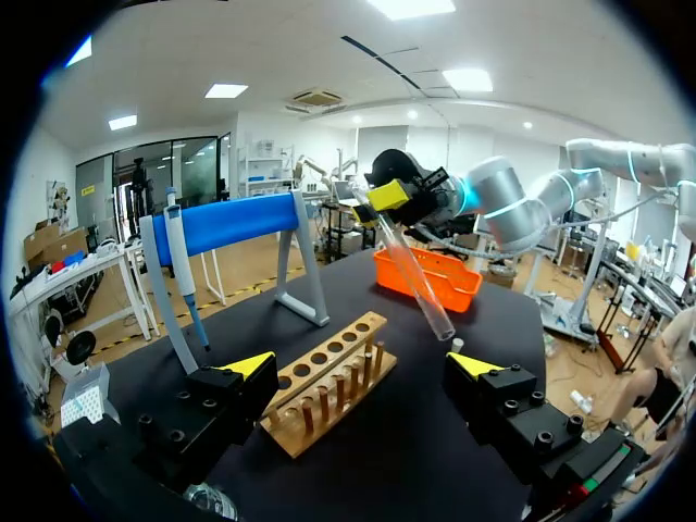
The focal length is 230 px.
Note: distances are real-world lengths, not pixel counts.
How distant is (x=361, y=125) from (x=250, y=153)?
305.6 cm

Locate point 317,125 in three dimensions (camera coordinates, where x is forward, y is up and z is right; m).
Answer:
(4.885, 3.690, -1.073)

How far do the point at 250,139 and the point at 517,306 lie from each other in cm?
513.9

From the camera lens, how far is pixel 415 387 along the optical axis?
0.33 m

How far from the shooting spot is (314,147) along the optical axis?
5084 millimetres

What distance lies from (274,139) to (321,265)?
3514mm

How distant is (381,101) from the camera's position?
3.43 metres

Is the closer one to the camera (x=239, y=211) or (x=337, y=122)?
(x=239, y=211)

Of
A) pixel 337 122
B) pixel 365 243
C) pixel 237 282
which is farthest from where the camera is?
pixel 337 122

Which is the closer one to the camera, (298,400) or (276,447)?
(276,447)

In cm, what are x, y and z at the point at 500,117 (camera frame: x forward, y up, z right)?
(287.6, 278.3, 253.6)

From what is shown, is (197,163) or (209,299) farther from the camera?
(197,163)

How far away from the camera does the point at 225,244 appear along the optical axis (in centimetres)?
30.9

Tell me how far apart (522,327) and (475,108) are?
4.05 metres

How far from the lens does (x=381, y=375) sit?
34.4 centimetres

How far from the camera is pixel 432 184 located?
264mm

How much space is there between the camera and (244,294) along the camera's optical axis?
6.596ft

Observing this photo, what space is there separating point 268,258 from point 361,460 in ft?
9.73

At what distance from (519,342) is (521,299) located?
0.822ft

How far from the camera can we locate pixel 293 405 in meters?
0.27

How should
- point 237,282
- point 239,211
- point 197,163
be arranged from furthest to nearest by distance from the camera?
point 197,163 > point 237,282 > point 239,211

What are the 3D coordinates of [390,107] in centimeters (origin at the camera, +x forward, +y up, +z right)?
(357.5, 317.3, 59.7)

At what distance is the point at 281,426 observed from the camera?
240 mm
